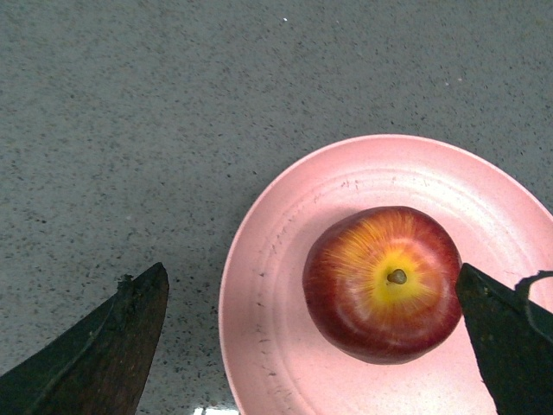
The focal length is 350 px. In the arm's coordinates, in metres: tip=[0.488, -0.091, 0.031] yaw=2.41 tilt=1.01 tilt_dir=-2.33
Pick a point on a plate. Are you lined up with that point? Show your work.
Plate: pixel (282, 369)
Spot straight below the gripper: (280, 334)
Gap right in the image: about 0.001 m
Gap up in the image: about -0.019 m
Image right, in the arm's axes = (cos(yaw), sin(yaw)) = (cos(2.41), sin(2.41)) = (-0.744, 0.668)
Image up, in the arm's axes = (-sin(yaw), cos(yaw)) = (-0.668, -0.744)
Move = gap right * image right + gap up * image up = 0.001 * (-0.744, 0.668) + (-0.019) * (-0.668, -0.744) = (0.012, 0.015) m
Goal = tip + move = (0.488, -0.091) + (0.012, 0.015) = (0.500, -0.076) m
Length of the move = sqrt(0.012^2 + 0.015^2) = 0.019 m
Lined up (within 0.02 m)? 0.019 < 0.02, so yes
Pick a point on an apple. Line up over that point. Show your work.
Apple: pixel (381, 271)
Spot straight below the gripper: (280, 334)
Gap right in the image: about 0.041 m
Gap up in the image: about 0.018 m
Image right, in the arm's axes = (cos(yaw), sin(yaw)) = (cos(2.41), sin(2.41)) = (-0.744, 0.668)
Image up, in the arm's axes = (-sin(yaw), cos(yaw)) = (-0.668, -0.744)
Move = gap right * image right + gap up * image up = 0.041 * (-0.744, 0.668) + 0.018 * (-0.668, -0.744) = (-0.043, 0.014) m
Goal = tip + move = (0.488, -0.091) + (-0.043, 0.014) = (0.445, -0.077) m
Length of the move = sqrt((-0.043)^2 + 0.014^2) = 0.045 m
Lined up already (within 0.02 m)? 0.045 >= 0.02, so no
